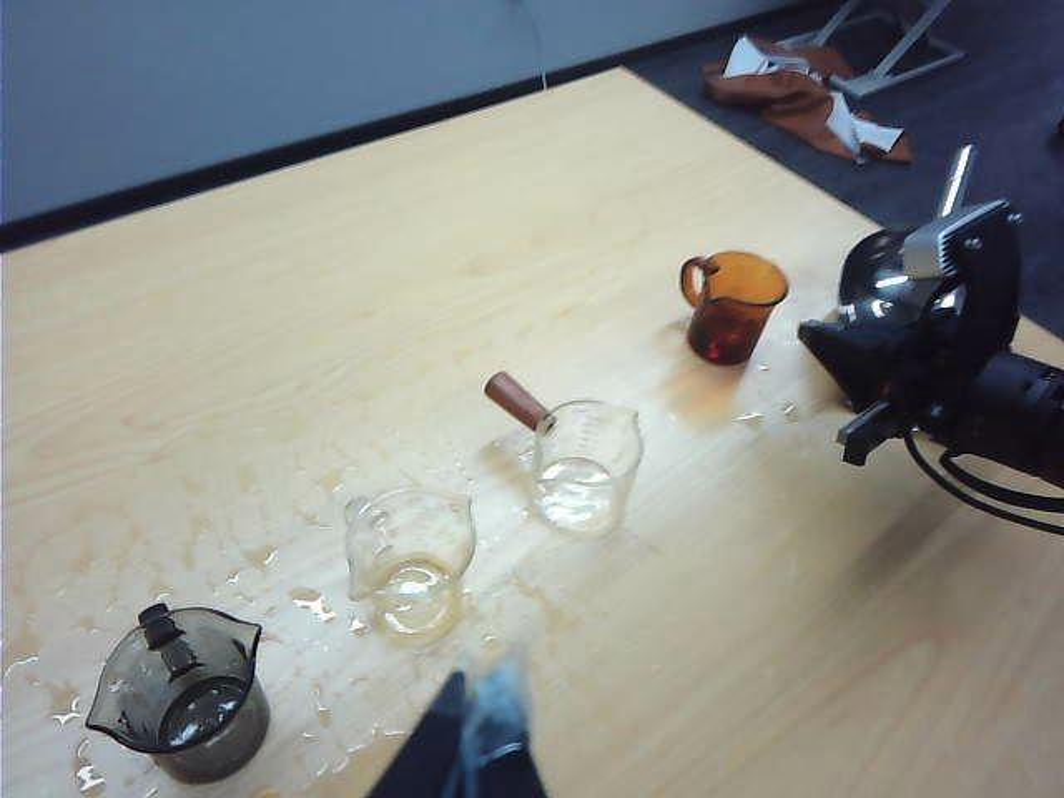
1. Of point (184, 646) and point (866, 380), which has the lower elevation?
It's point (184, 646).
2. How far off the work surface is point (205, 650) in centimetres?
It's 2.8 cm up.
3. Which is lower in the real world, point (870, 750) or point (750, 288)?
It's point (870, 750).
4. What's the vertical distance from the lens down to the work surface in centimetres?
The camera is at 37.6 cm.
